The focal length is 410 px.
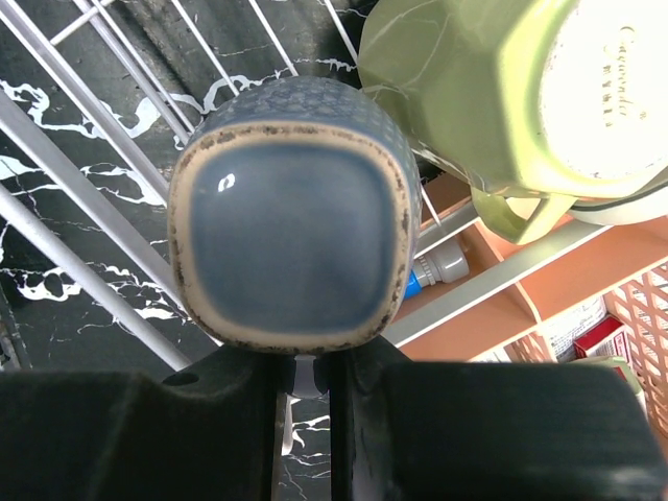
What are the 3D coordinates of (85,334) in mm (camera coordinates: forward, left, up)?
(279, 171, -55)

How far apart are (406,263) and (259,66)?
18.5 cm

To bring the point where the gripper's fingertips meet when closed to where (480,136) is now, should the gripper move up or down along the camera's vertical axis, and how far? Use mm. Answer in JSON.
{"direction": "up", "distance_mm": 48}

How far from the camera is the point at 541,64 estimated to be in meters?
0.086

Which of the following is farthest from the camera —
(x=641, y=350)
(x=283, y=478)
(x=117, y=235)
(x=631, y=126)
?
(x=283, y=478)

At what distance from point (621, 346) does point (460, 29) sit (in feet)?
1.053

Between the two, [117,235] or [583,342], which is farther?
[583,342]

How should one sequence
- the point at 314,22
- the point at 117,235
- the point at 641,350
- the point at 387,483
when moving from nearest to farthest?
the point at 387,483 → the point at 117,235 → the point at 314,22 → the point at 641,350

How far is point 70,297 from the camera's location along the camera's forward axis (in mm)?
265

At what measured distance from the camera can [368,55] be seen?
0.172m

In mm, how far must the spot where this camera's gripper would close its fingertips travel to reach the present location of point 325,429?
246

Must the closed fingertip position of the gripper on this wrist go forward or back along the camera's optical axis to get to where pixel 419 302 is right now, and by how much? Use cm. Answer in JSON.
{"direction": "forward", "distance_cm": 11.3}

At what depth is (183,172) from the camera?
0.066 m

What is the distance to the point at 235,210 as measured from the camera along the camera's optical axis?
67mm

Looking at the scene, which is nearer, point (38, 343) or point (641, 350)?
point (38, 343)

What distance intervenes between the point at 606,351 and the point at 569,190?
0.916 feet

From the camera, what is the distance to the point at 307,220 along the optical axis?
6.8 centimetres

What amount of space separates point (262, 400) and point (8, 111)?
4.78 inches

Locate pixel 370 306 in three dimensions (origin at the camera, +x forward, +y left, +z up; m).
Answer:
(0.074, -0.006, -0.009)

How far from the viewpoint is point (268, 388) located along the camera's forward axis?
0.259ft

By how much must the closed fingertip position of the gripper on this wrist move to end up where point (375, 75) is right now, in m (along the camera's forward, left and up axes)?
(0.019, -0.025, 0.090)

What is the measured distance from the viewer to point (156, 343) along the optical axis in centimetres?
12.0

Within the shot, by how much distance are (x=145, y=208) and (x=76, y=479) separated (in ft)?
0.795

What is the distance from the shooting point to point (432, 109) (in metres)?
0.123

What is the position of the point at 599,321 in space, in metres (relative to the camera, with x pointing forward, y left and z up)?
(0.324, -0.211, -0.054)

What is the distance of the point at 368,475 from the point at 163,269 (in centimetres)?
12.7

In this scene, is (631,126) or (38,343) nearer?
(631,126)
